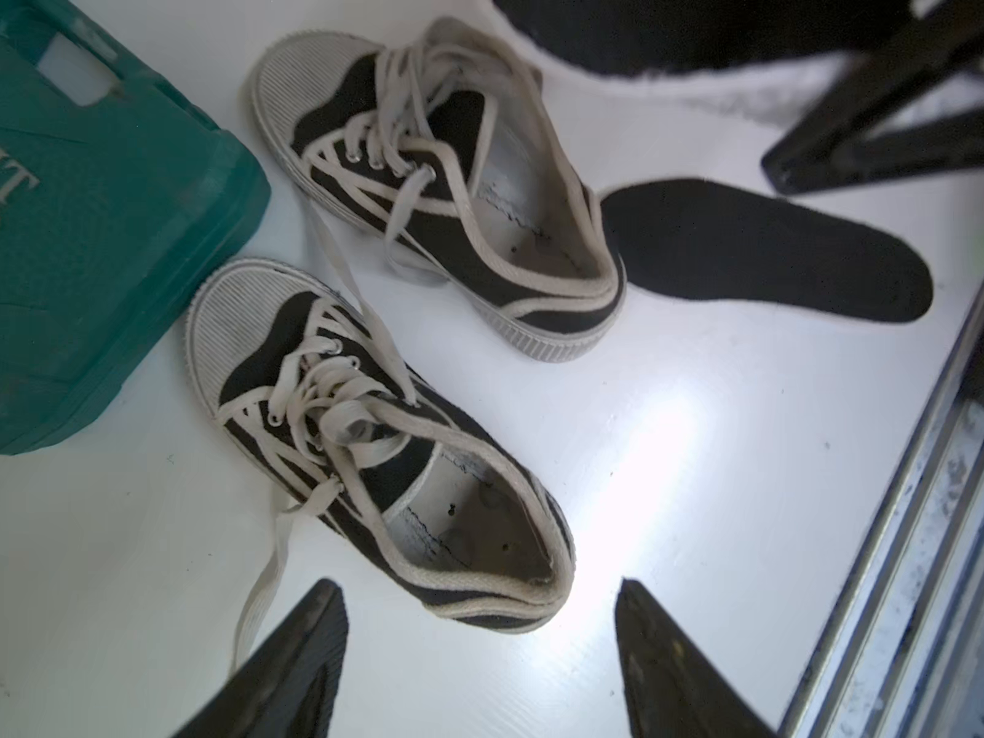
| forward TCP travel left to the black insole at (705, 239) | 21.7 cm |
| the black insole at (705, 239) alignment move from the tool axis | Right: 14.9 cm, up: 3.6 cm |
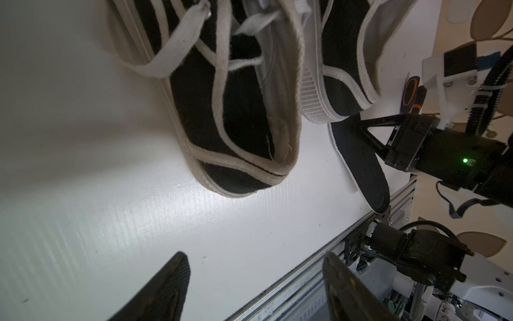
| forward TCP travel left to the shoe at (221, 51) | 4.7 cm |
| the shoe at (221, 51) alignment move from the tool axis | Left: 1.8 cm, up: 9.3 cm |
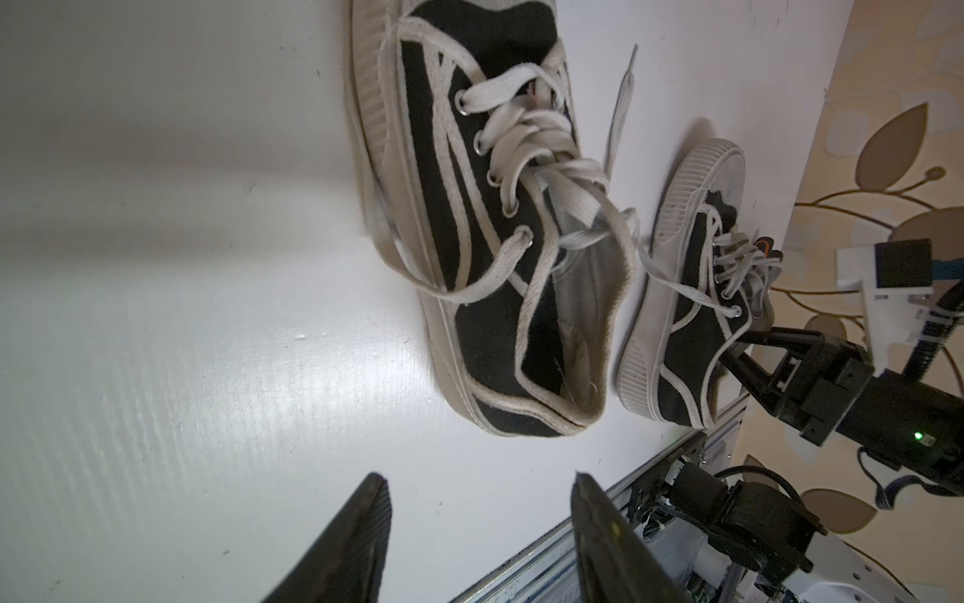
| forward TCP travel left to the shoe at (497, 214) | 7.5 cm |
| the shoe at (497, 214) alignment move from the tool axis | Right: 0.7 cm, up: 5.5 cm |
